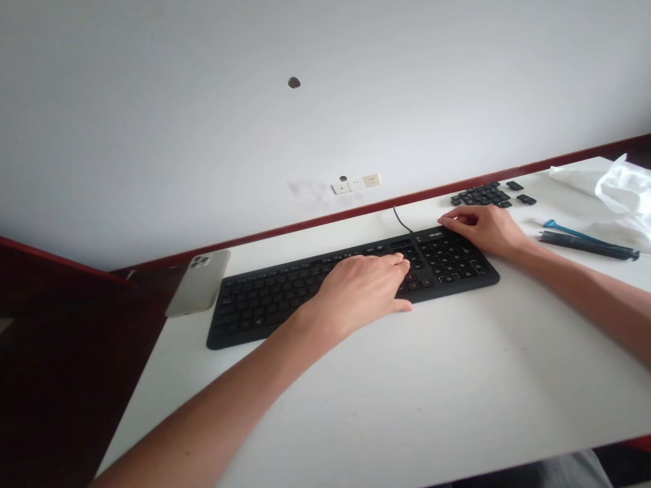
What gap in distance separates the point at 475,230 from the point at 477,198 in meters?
0.15

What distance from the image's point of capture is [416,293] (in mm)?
319

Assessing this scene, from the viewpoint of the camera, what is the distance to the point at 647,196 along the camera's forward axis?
26.8 cm

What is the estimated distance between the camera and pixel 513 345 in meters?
0.24

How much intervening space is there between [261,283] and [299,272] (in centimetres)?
6.6

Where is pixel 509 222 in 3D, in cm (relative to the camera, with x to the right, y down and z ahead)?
(25.3, -3.7, 28.5)

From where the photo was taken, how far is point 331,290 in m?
0.25

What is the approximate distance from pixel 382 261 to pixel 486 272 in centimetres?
16.4

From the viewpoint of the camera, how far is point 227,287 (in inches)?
17.84

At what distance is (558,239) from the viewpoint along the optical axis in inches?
11.30

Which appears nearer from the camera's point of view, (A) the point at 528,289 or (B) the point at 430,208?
(A) the point at 528,289

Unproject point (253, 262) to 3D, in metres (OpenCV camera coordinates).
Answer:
(-0.128, 0.043, 0.487)

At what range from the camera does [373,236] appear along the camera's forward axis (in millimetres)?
425

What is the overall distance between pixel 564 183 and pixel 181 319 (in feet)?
2.42

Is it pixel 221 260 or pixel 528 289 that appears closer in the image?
pixel 528 289

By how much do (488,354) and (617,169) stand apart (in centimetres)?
45.9

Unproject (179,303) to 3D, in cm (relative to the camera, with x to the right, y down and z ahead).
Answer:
(-24.6, 13.3, 48.8)

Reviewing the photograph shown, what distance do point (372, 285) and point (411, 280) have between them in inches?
4.21

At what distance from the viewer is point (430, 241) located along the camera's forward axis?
0.37 metres

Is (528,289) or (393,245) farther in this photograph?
(393,245)

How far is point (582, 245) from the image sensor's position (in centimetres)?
26.7

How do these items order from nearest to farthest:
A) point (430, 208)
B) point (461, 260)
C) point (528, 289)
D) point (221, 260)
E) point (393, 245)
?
1. point (528, 289)
2. point (461, 260)
3. point (393, 245)
4. point (430, 208)
5. point (221, 260)

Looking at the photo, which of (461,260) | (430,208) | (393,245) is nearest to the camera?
(461,260)
